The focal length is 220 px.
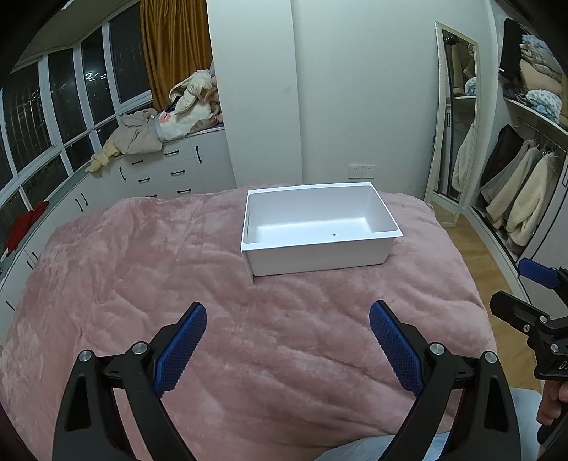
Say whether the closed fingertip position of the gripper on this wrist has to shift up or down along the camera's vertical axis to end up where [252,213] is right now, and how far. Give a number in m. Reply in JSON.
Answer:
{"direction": "up", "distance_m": 0.104}

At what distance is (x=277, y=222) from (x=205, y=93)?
1094 mm

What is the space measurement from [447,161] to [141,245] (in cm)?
232.1

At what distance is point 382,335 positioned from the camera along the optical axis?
9.5 centimetres

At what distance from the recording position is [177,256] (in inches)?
19.20

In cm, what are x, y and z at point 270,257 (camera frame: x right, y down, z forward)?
(-2.8, 2.4, 39.0)

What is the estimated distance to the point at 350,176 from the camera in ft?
4.221

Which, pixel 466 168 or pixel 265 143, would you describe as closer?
pixel 265 143

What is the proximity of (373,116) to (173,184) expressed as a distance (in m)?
1.510

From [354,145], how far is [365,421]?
4.180 ft

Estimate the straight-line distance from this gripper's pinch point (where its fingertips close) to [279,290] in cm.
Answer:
28.3

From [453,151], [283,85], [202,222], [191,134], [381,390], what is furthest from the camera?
[453,151]

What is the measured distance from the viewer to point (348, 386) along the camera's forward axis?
0.270 metres

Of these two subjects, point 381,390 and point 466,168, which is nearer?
point 381,390

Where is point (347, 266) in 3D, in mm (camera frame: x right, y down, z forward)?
(123, 46, 425)

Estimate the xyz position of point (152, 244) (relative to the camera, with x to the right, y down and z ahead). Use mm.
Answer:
(-357, 0, 505)

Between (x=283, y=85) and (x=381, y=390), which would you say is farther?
(x=283, y=85)

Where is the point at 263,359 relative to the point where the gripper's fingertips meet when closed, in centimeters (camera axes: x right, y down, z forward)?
(-3.6, 15.3, 18.9)

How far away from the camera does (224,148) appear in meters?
1.351

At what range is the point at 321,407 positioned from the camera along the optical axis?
0.818ft

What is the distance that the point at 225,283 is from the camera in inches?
16.99

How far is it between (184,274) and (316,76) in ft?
3.554

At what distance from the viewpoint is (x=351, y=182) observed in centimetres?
131.6

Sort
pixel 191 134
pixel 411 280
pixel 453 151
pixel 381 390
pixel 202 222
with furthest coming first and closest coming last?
pixel 453 151 > pixel 191 134 > pixel 202 222 > pixel 411 280 > pixel 381 390

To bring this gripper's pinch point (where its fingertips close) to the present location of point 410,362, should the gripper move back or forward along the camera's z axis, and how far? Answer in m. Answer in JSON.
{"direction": "back", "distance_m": 0.065}

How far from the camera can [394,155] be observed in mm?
1162

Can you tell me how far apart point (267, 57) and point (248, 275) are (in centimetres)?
94.2
